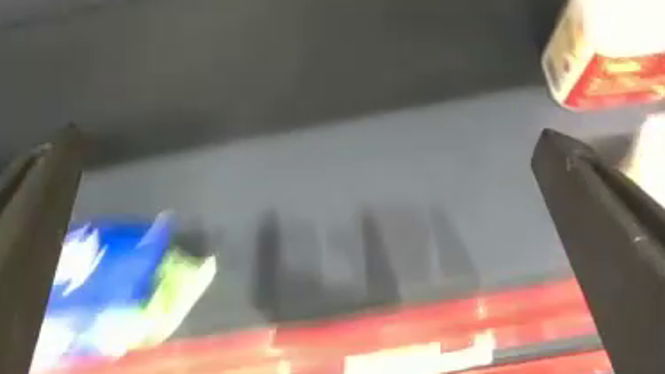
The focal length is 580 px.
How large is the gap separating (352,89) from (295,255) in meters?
0.142

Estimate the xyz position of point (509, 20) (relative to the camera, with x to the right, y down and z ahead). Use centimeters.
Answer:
(13.8, -13.3, 47.6)

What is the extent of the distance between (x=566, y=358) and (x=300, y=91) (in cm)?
25.7

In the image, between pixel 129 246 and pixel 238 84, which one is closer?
pixel 129 246

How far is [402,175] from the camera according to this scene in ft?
1.363

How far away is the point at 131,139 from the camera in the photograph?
43.9 centimetres

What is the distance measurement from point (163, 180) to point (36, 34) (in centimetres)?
20.5

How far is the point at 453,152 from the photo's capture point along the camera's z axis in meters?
0.423

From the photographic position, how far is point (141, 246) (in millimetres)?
297

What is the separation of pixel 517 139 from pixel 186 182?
0.239m

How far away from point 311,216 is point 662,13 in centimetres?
24.8

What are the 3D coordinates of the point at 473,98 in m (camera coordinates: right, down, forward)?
(0.102, -0.066, 0.444)

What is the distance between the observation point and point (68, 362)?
0.365m

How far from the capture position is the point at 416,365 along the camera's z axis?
36.6 centimetres

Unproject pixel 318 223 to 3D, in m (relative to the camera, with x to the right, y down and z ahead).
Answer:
(-0.011, 0.025, 0.400)

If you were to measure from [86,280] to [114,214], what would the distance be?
126mm

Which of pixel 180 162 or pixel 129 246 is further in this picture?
pixel 180 162

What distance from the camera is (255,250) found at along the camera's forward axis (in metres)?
0.392

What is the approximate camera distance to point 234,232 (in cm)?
39.9

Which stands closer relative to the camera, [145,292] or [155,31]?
[145,292]

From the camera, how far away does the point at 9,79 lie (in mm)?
470
